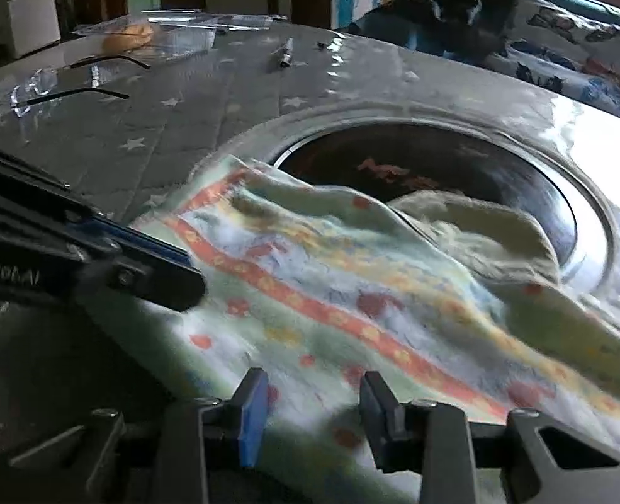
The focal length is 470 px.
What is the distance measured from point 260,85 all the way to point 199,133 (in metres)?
0.13

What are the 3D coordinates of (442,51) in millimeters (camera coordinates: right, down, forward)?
(463, -707, 1493)

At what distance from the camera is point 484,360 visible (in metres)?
0.18

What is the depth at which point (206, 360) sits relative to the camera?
0.575 feet

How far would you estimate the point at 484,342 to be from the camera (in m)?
0.19

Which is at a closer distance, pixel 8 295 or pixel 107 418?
pixel 107 418

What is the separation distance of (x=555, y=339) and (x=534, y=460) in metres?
0.15

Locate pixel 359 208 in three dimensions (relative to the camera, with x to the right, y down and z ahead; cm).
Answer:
(2.8, -2.4, 25.8)

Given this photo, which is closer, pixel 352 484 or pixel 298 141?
pixel 352 484

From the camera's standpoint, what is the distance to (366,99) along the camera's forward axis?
1.508 feet

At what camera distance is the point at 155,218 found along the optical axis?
9.75 inches

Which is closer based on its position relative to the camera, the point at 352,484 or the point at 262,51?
the point at 352,484

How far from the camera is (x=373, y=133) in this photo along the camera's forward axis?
402mm

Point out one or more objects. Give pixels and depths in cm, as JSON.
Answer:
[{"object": "inset", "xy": [438, 172], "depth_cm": 35.1}]

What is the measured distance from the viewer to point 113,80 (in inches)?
20.89

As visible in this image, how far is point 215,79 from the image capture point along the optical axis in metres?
0.51

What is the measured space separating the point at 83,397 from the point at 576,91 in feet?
5.75

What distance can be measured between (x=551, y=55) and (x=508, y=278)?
69.30 inches
